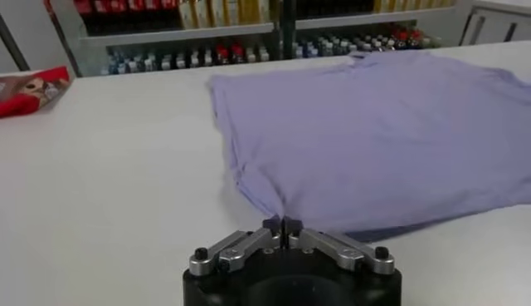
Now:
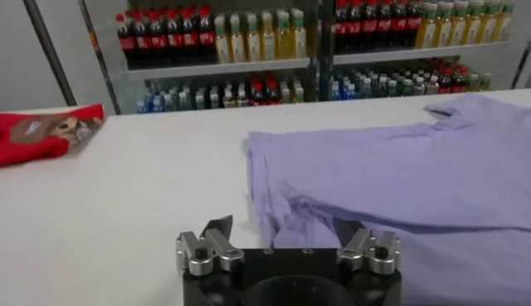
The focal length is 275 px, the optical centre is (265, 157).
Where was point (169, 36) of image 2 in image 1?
[129, 0]
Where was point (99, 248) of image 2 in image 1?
[81, 178]
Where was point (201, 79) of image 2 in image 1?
[166, 46]
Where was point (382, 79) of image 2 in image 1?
[343, 43]
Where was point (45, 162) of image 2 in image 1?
[17, 119]
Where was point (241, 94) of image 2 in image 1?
[208, 60]
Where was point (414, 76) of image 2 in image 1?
[373, 40]
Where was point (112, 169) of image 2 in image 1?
[84, 121]
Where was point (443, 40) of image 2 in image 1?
[399, 4]
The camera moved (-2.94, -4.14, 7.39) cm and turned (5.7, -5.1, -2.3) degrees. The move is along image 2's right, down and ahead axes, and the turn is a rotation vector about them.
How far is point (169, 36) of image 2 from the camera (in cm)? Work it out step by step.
In image 1: (129, 0)
Lens distortion: small
Corrected for the turn = (129, 0) rotated by (-5.7, 5.1, 2.3) degrees = (169, 35)
Shift in y = 35 - 36 = -1 px, too small to triangulate
Estimated depth: about 121.4 cm
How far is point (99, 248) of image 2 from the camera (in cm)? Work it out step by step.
In image 1: (81, 178)
Lens distortion: small
Corrected for the turn = (81, 178) rotated by (-5.7, 5.1, 2.3) degrees = (112, 197)
Shift in y = 197 - 248 = -51 px
Pixels from centre = 197 - 157 = 40 px
Depth = (focal length * move down - pixels from centre * move ahead) / shift = (275 * (-4.14) - 40 * 7.39) / (-51) = (-1138.5 - 295.6) / (-51) = -1434.1 / (-51) = 28.1 cm
